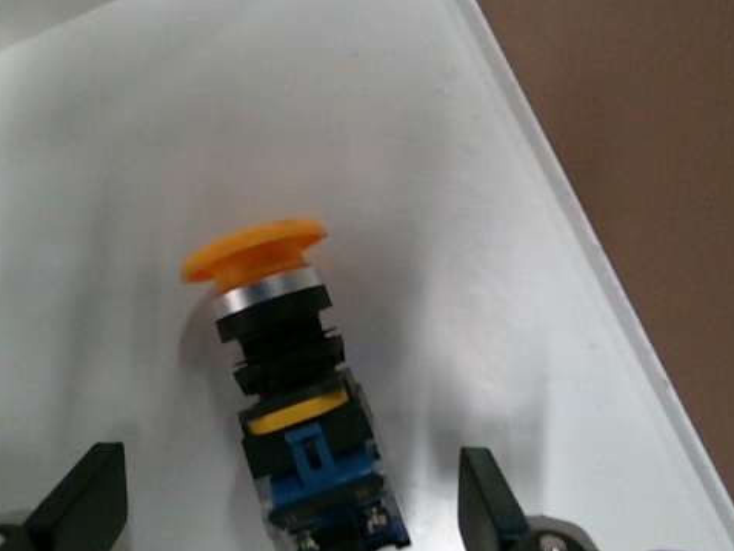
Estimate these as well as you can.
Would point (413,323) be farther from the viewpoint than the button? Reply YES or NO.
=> YES.
